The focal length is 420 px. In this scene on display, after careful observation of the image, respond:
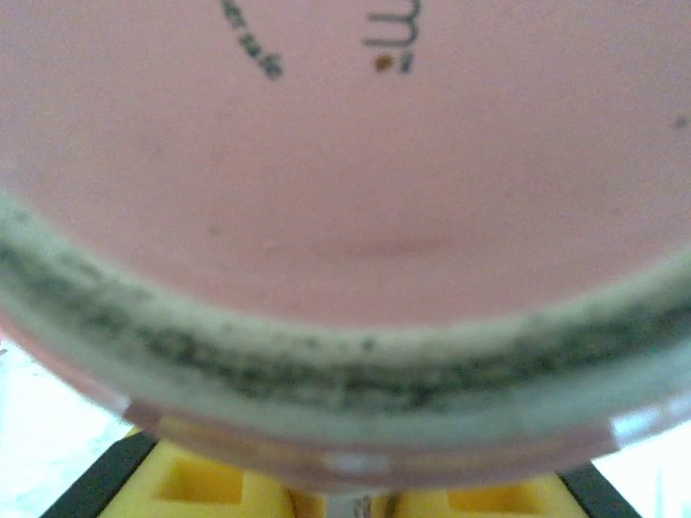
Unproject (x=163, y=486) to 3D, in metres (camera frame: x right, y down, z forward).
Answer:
(-0.023, 0.029, 0.052)

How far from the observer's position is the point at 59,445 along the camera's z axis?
34.1cm

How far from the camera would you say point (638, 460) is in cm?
62.2

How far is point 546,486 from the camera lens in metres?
0.052

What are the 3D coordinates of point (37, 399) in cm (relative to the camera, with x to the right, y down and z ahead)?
(-24.5, 11.4, 33.4)

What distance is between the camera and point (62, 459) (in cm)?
34.0

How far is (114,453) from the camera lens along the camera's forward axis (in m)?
0.061

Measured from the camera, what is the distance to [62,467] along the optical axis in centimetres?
33.8

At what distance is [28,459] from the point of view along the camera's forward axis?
317 mm

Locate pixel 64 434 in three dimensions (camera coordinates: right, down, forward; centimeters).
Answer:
(-23.2, 14.7, 34.6)

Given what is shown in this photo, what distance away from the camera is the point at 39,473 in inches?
12.67

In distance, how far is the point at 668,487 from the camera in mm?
618
